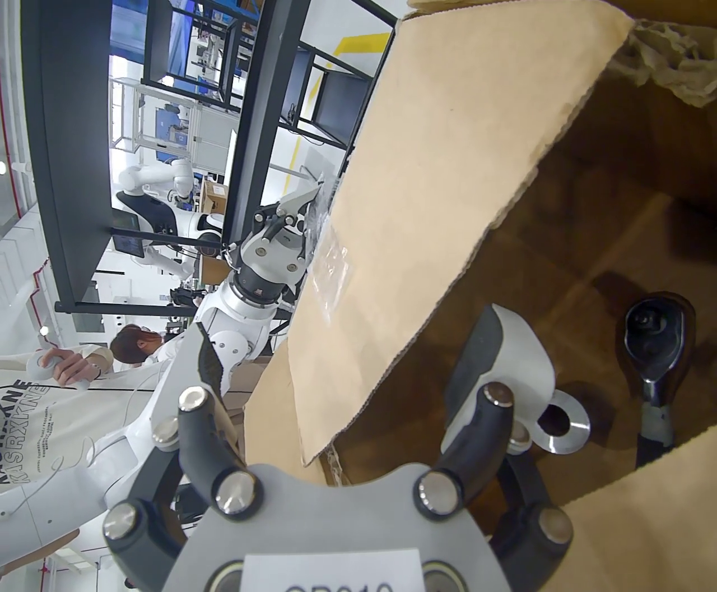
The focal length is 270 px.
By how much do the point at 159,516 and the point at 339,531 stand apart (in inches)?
1.91

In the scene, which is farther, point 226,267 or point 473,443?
point 226,267

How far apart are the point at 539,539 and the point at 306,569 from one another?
0.06m

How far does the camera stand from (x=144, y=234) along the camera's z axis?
0.76m

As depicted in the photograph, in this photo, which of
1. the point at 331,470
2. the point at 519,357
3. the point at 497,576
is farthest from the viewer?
the point at 331,470

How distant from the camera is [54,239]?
1.416 ft

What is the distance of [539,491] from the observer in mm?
74

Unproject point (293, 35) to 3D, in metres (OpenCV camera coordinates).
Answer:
(-0.084, -0.378, 0.367)

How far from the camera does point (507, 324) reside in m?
0.09

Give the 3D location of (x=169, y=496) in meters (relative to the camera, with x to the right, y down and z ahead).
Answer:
(-0.052, 0.058, 0.075)

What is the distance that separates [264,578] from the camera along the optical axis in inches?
2.16

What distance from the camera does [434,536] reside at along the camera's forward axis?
58 millimetres

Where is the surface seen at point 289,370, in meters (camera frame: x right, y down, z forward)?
(-0.051, 0.063, 0.223)

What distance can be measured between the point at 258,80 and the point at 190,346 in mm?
721

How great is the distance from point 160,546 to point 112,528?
13mm

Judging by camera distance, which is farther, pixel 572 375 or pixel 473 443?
pixel 572 375

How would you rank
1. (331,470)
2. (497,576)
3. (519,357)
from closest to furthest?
(497,576) < (519,357) < (331,470)

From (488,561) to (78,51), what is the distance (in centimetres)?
75.8

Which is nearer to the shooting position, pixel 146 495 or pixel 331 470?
pixel 146 495

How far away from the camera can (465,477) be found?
0.06 metres

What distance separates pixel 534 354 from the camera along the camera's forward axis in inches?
3.17

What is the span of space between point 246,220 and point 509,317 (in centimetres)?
52.4

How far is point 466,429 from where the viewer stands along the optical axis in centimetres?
7.0
